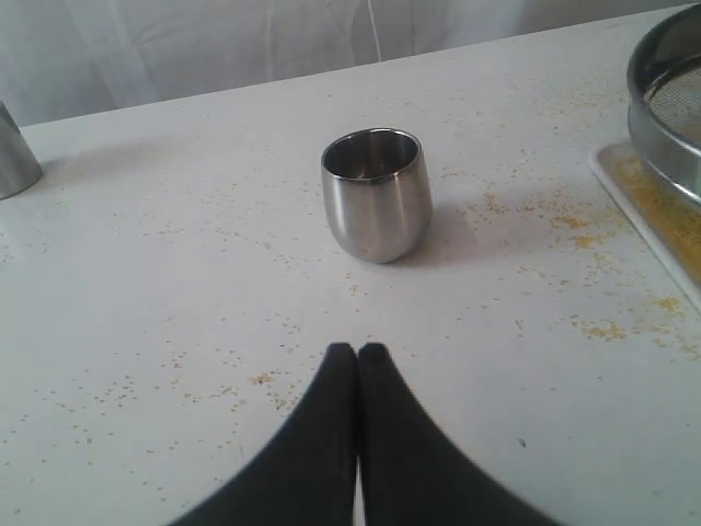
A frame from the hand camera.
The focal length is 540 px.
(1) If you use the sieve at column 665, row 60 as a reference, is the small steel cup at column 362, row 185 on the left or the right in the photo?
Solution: left
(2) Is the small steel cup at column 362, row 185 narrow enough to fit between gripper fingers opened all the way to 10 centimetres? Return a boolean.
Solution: True
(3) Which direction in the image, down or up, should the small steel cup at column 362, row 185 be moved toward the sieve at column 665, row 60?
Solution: up
